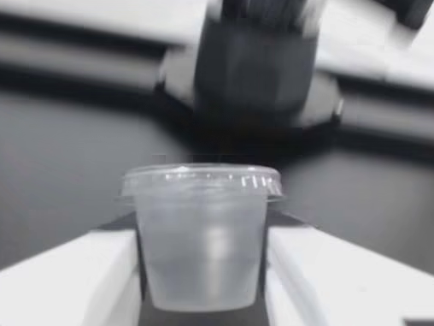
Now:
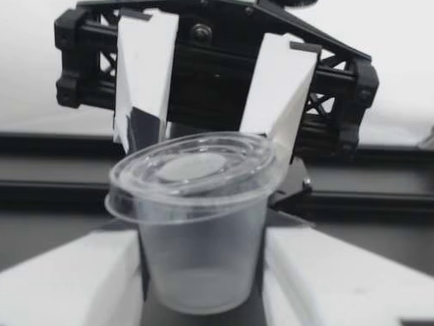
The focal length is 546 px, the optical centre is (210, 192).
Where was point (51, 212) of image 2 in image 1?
[66, 104]
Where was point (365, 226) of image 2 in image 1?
[394, 163]
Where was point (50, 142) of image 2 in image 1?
[70, 33]
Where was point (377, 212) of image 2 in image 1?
[407, 151]
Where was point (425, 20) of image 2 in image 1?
out of view
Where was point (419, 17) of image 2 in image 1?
out of view
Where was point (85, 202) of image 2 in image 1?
[102, 98]
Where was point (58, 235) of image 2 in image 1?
[72, 128]
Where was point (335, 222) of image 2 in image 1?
[363, 155]
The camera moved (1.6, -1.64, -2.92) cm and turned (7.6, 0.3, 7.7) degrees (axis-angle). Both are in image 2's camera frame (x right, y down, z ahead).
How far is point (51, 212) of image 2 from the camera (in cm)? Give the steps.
In image 1: (66, 104)
Lens distortion: small
With the camera's turn undone = (66, 104) rotated by (-7.6, -0.3, -7.7) degrees = (59, 197)
Shift in y = 197 - 212 = -15 px
Pixels from centre = 197 - 192 = 5 px
Depth = (focal length * move down - pixels from centre * move ahead) / shift = (546 * (-1.64) - 5 * (-2.92)) / (-15) = (-895.44 - (-14.6)) / (-15) = -880.84 / (-15) = 58.7 cm
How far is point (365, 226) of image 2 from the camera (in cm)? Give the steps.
In image 1: (394, 163)
Lens distortion: small
With the camera's turn undone = (394, 163) rotated by (-7.6, -0.3, -7.7) degrees = (390, 211)
Shift in x = 390 - 365 = 25 px
Pixels from centre = 390 - 210 = 180 px
Depth = (focal length * move right - pixels from centre * move ahead) / shift = (546 * 1.6 - 180 * (-2.92)) / 25 = (873.6 - (-525.6)) / 25 = 1399.2 / 25 = 56.0 cm
